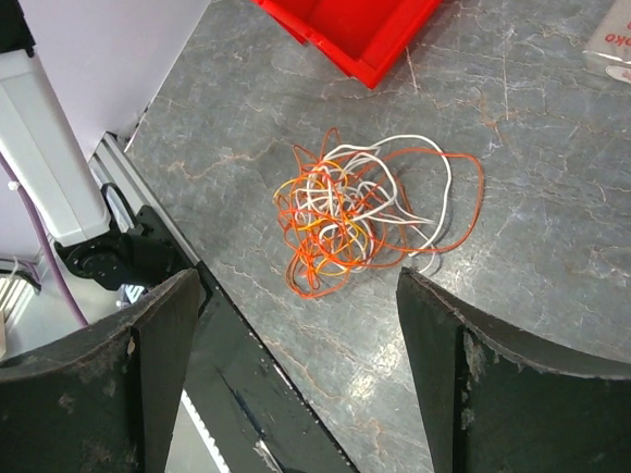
the surface at x=119, y=328 camera distance ... 93 millimetres.
line length the surface at x=529, y=376 to the surface at x=119, y=328 ... 81 millimetres.
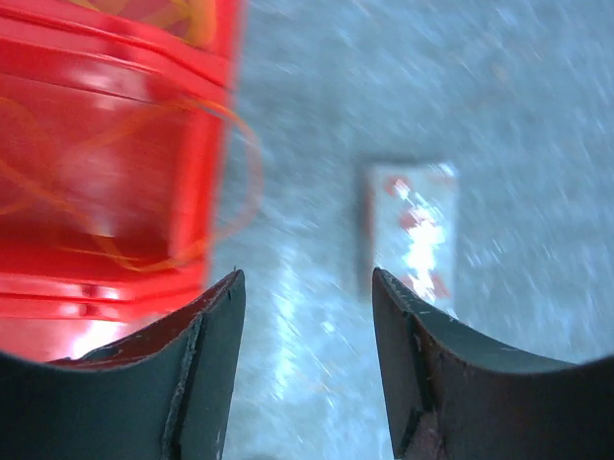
the surface at x=283, y=102 camera distance ... 278 millimetres.
line length the surface at x=573, y=276 to the surface at x=198, y=397 ... 417 millimetres.
